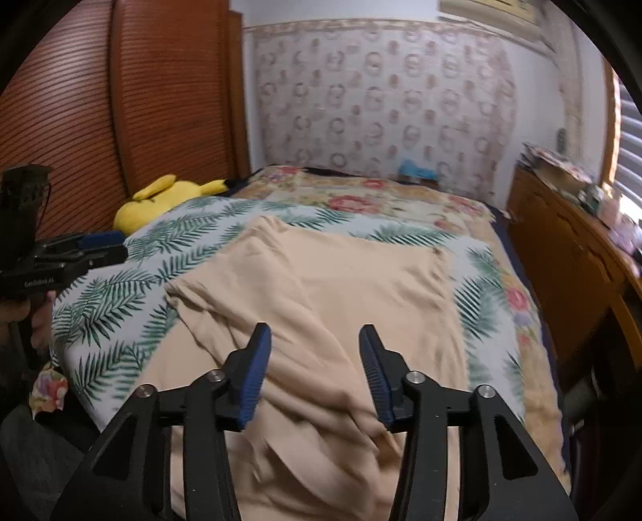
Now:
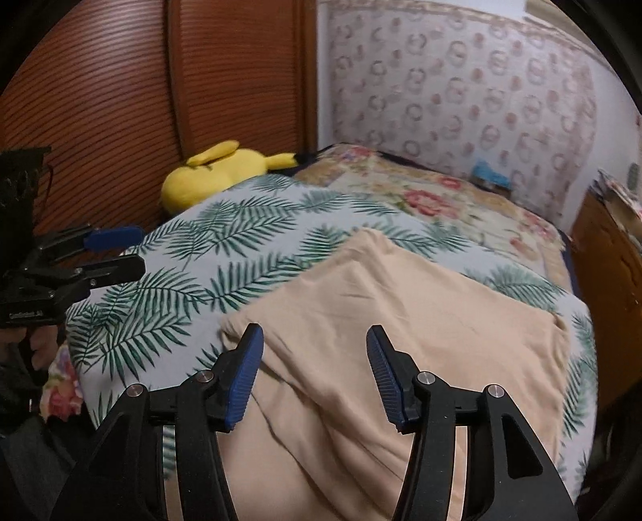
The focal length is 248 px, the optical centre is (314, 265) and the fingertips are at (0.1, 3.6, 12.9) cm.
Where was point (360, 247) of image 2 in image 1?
[255, 226]
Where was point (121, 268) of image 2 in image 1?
[111, 253]
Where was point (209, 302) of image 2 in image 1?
[157, 282]
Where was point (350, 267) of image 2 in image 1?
[250, 241]
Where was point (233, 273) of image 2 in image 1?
[173, 262]
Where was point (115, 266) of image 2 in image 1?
[106, 252]
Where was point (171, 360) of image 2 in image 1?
[132, 320]
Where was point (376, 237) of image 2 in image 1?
[270, 220]
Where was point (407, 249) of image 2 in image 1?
[299, 226]
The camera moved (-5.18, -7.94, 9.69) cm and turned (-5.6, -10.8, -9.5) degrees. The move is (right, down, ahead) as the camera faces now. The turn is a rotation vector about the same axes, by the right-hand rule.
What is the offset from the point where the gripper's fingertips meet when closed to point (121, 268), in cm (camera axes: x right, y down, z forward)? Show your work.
Same point in image 1: (111, 253)
Lens distortion: too large to triangulate
Depth by eye: about 12.9 cm
Right of the camera: about -13.0 cm
Down from the camera: about 0.2 cm
Offset = (right, down, depth) - fingertips = (-13.0, 0.2, 12.9) - (0.1, 3.6, 12.9) = (-13.1, -3.4, 0.0) cm
Would the fingertips close on that exact spot? no
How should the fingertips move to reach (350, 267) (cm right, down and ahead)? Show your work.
Same point in image 1: (250, 241)
Lens distortion: small
With the camera's turn undone = (250, 241) rotated by (5.6, 10.8, 9.5) degrees = (304, 211)
Shift in y = 211 - 267 = -56 px
Pixels from centre = 211 - 265 = -54 px
Depth = (focal length * move down - pixels from centre * move ahead) / shift = (248 * (-7.94) - (-54) * 9.69) / (-56) = (-1969.12 - (-523.26)) / (-56) = -1445.86 / (-56) = 25.8 cm
Right of the camera = (x - centre x) * depth / focal length = (350 - 314) * 25.8 / 248 = 3.7 cm
Down from the camera = (y - centre y) * depth / focal length = (267 - 265) * 25.8 / 248 = 0.2 cm
Offset = (right, down, depth) - fingertips = (3.7, 0.2, 25.8) - (0.1, 3.6, 12.9) = (3.6, -3.4, 12.9) cm
Would the fingertips close on that exact spot? no
